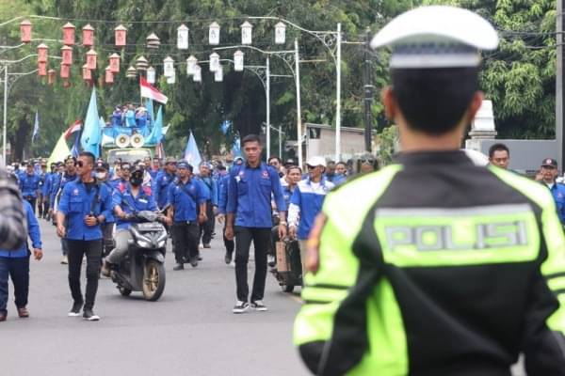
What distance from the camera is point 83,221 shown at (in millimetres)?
13633

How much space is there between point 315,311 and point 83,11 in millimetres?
48980

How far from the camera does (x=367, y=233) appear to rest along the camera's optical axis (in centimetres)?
294

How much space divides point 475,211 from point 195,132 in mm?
48350

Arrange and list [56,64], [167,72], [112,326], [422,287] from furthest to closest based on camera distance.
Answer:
[56,64], [167,72], [112,326], [422,287]

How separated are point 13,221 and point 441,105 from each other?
171 cm

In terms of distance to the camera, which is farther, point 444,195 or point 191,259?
point 191,259

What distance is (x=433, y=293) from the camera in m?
2.93

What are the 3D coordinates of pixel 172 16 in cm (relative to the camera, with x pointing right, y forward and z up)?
(-397, 4838, 623)

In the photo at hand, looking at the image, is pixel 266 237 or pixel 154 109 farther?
pixel 154 109

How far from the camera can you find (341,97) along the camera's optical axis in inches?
2042

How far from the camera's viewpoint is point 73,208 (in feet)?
45.1

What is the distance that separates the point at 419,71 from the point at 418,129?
0.14 m

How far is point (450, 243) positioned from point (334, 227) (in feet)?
0.85

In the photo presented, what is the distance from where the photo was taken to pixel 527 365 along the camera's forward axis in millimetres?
3096

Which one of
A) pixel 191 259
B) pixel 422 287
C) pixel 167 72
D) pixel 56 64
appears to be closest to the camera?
pixel 422 287

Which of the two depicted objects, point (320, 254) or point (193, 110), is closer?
point (320, 254)

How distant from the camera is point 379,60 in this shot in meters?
48.5

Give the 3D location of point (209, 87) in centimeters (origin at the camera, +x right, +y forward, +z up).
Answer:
(-275, 5025, 377)

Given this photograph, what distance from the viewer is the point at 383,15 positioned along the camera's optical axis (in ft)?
177

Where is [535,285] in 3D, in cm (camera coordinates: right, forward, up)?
(58, 304, -22)

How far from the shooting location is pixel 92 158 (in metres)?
13.7

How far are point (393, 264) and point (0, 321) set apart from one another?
11331mm
